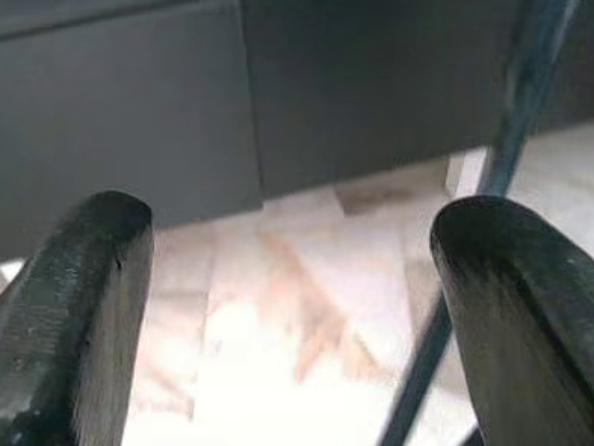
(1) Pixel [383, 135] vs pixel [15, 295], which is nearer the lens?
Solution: pixel [15, 295]
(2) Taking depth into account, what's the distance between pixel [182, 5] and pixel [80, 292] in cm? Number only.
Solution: 53.4
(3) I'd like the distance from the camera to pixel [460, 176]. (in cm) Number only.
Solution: 103.9
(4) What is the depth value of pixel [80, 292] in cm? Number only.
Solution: 6.5
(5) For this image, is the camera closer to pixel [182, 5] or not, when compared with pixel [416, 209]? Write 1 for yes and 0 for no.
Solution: 1
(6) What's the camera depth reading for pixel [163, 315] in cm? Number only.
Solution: 97.1
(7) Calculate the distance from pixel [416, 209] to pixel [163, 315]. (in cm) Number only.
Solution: 45.0
